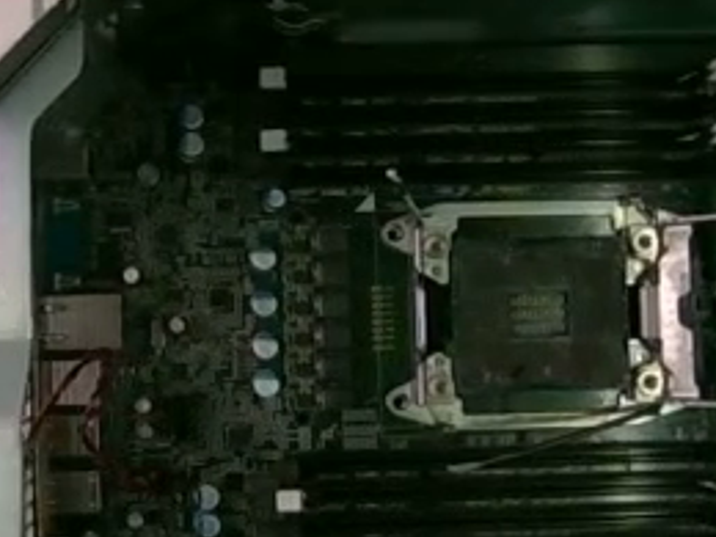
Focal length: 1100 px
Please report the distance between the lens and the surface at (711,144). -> 37.7 cm
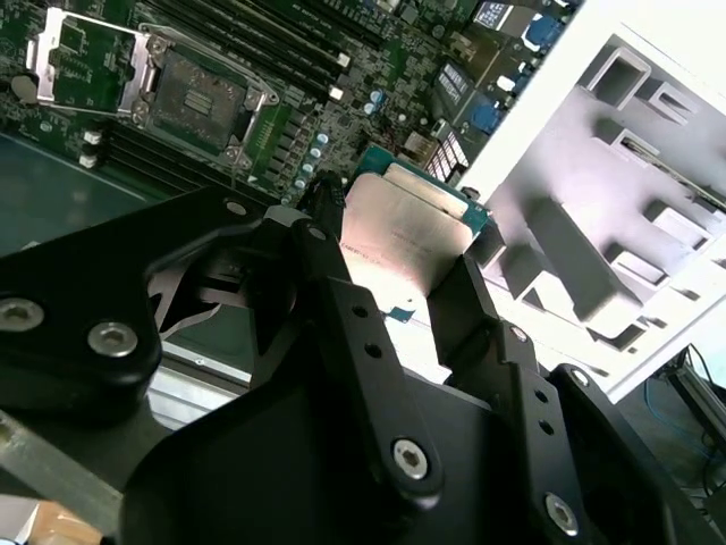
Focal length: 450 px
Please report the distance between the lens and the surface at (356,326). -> 8.4 cm
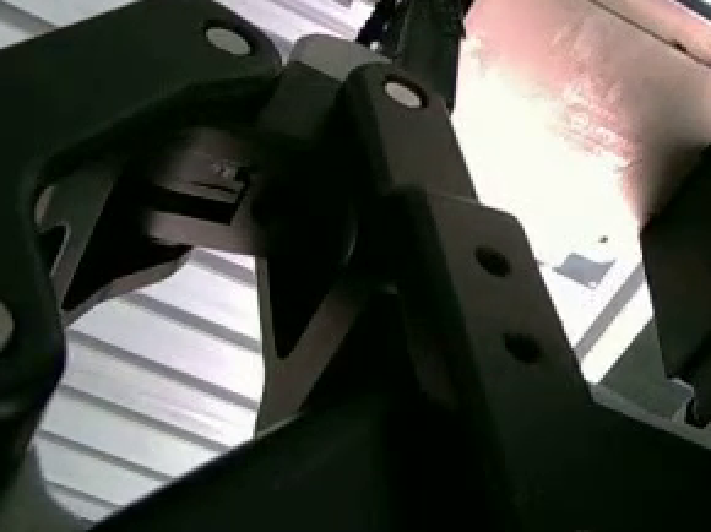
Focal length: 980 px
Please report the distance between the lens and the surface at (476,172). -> 15.3 cm
